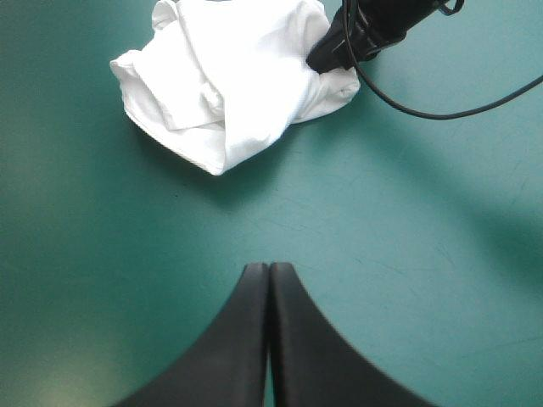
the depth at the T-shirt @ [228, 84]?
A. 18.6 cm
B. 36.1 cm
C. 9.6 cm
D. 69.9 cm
B. 36.1 cm

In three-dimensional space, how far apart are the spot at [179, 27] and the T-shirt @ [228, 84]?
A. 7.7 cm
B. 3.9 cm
A. 7.7 cm

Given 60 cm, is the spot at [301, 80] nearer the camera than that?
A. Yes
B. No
A. Yes

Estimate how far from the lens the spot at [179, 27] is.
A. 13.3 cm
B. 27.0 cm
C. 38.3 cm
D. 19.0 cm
C. 38.3 cm

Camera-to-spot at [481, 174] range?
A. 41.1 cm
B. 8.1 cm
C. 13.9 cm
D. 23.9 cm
A. 41.1 cm

